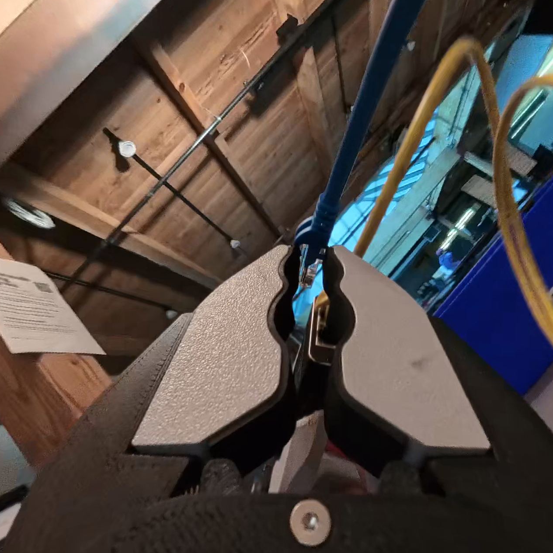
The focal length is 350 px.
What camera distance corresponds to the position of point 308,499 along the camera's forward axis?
52mm

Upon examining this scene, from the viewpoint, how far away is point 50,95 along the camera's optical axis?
1.47m

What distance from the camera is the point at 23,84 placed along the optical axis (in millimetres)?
1533

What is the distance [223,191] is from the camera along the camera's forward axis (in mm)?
4268

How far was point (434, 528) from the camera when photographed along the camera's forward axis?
0.05 meters

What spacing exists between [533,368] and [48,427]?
97.8 cm

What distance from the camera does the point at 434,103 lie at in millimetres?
126

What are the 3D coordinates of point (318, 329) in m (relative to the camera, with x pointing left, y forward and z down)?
(-0.023, 0.171, 0.026)

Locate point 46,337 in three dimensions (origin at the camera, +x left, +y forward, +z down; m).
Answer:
(0.591, 0.998, 0.160)

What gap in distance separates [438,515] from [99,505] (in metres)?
0.05

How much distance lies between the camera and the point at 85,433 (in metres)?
0.07

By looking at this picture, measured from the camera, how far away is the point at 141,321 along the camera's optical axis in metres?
4.82

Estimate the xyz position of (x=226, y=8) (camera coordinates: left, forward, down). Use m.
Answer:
(0.357, 2.844, -2.121)

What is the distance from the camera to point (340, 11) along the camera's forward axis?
3.72 meters
